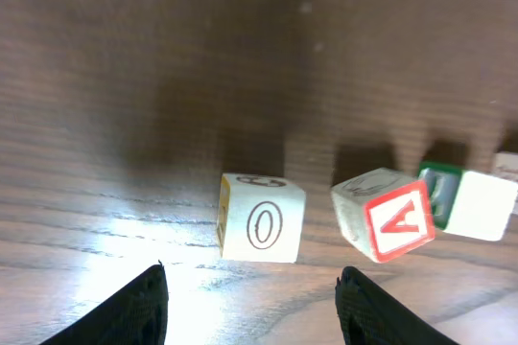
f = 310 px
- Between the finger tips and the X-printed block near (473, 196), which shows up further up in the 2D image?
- The X-printed block near (473, 196).
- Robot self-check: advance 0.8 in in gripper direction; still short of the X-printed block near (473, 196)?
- Yes.
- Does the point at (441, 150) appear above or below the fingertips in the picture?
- Above.
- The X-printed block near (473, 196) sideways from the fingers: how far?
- Right 4 in.
